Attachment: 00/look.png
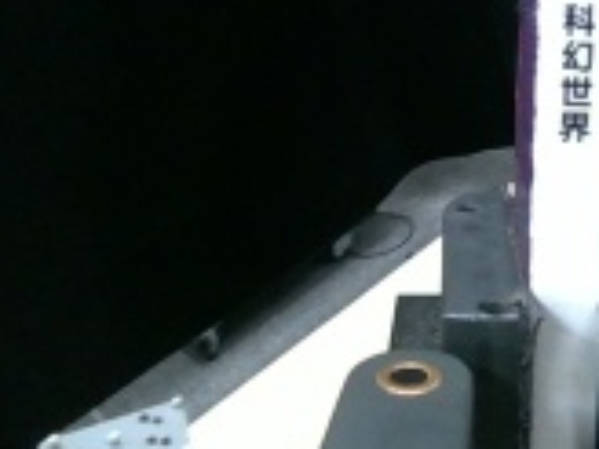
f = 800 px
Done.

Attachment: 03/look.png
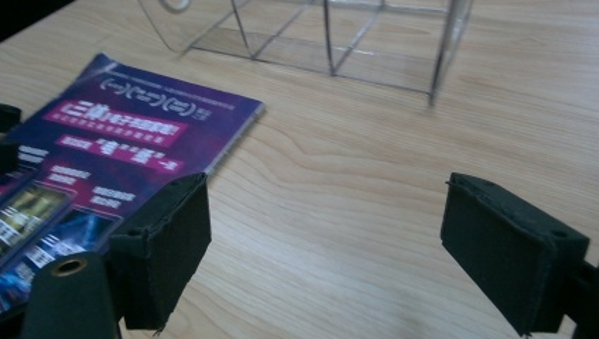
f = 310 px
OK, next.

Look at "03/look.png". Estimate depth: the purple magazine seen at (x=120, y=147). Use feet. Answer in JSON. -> {"answer_ft": 0.7}
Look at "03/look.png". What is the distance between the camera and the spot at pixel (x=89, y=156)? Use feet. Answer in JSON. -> {"answer_ft": 0.7}
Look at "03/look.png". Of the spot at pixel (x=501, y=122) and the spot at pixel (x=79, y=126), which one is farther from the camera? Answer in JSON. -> {"answer": "spot at pixel (x=79, y=126)"}
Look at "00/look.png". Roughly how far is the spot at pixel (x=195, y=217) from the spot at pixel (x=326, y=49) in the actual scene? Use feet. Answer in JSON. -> {"answer_ft": 1.5}
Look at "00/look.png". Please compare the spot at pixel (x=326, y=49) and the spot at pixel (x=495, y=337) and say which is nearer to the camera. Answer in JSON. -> {"answer": "spot at pixel (x=495, y=337)"}
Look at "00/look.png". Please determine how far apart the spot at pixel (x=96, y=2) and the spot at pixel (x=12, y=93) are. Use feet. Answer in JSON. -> {"answer_ft": 0.7}
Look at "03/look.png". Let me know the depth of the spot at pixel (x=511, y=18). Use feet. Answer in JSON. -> {"answer_ft": 0.9}
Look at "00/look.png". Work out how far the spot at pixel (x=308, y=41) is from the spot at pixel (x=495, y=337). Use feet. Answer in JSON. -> {"answer_ft": 5.5}
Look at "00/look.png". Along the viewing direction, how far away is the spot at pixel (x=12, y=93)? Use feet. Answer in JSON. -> {"answer_ft": 4.6}
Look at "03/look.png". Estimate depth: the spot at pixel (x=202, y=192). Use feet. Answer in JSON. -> {"answer_ft": 0.3}
